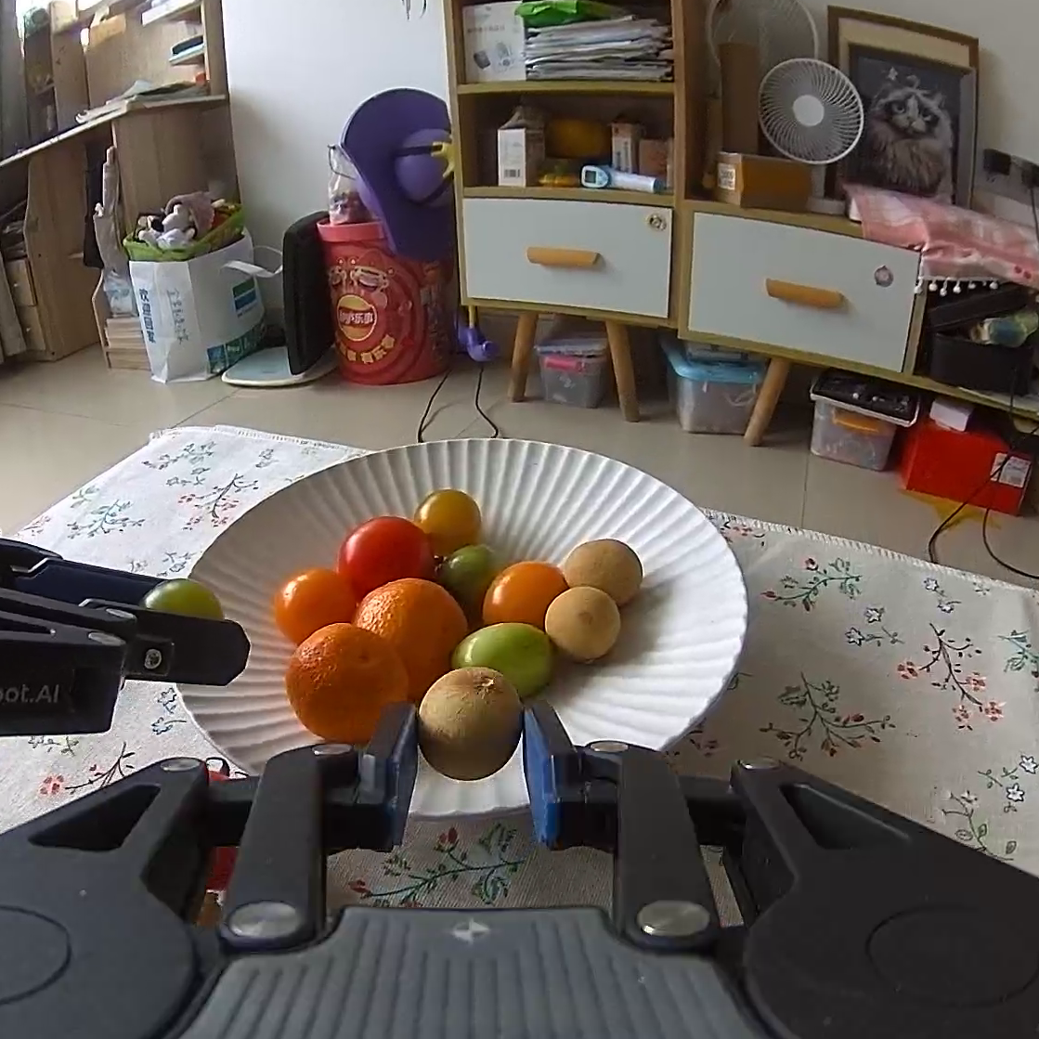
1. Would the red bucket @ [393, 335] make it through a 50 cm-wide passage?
Yes
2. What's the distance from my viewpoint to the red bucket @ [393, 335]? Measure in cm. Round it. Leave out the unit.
130
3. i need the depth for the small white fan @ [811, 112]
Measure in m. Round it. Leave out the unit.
0.81
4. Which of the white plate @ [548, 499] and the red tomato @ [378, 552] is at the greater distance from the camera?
white plate
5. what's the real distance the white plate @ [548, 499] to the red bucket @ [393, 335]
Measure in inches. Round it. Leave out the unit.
43
